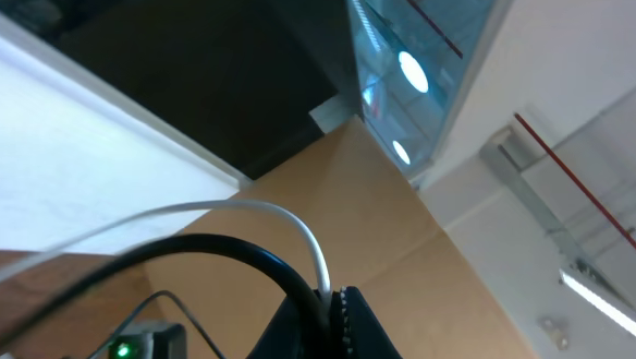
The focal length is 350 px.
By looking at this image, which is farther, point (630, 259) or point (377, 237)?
point (630, 259)

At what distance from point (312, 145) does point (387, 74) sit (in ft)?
9.373

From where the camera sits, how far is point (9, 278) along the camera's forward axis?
65.8cm

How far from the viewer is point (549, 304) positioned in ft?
10.053

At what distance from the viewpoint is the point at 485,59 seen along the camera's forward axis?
1320 mm

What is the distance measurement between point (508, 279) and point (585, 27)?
2412mm

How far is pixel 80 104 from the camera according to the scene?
51.0cm

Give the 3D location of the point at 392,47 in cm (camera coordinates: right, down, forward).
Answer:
(76.4, -134.9, 360.2)

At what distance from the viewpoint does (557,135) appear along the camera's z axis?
9.290 feet

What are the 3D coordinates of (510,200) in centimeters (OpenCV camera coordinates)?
(181.6, 19.5, 328.6)

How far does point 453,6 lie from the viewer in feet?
9.808

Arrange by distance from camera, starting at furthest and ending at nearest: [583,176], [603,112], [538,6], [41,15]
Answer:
1. [583,176]
2. [603,112]
3. [538,6]
4. [41,15]

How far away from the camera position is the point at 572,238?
9.389 feet

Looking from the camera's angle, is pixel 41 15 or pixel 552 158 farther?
pixel 552 158

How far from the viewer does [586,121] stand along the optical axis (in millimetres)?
2699

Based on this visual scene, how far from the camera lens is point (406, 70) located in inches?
140.01

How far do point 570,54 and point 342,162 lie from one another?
1.364 m

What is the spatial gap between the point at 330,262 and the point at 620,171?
2707 millimetres

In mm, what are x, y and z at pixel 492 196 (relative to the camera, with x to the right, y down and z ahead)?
(1666, 166, 3323)

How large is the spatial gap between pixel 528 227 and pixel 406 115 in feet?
5.087

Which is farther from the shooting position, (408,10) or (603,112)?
(408,10)

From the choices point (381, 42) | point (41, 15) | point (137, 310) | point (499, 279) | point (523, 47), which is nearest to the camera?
point (41, 15)

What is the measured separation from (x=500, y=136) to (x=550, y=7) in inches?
85.98
